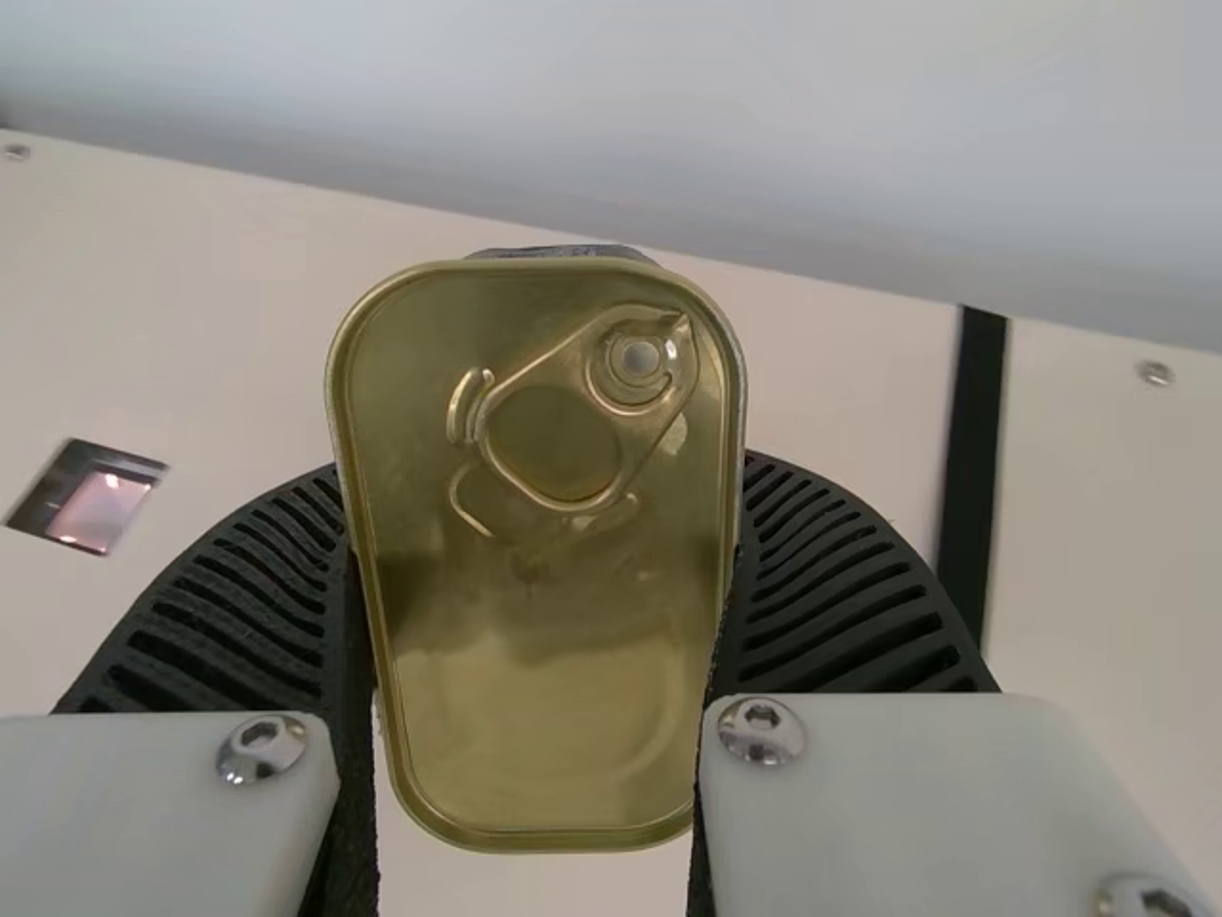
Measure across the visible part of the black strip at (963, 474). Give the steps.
True span ≈ 2.2 cm
Edge pixels: (946, 473), (995, 477)
Apparent span = √((995 - 946)² + (477 - 473)²) = 49 px
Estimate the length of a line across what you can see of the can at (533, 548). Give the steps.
True span ≈ 4.8 cm
Edge pixels: (352, 548), (734, 548)
Apparent span = 734 - 352 = 382 px
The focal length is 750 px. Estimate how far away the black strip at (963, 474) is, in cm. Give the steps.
Depth = focal length × true span / apparent span = 750 × 2.2 / 49 = 33.7 cm
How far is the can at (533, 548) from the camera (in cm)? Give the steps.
Depth = focal length × true span / apparent span = 750 × 4.8 / 382 = 9.4 cm
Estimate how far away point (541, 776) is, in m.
0.104
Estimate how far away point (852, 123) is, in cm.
36.7
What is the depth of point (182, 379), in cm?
39.7
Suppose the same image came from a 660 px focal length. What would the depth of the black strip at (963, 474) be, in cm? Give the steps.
Depth = focal length × true span / apparent span = 660 × 2.2 / 49 = 29.6 cm
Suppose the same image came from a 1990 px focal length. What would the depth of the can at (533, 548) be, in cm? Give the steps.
Depth = focal length × true span / apparent span = 1990 × 4.8 / 382 = 25.0 cm
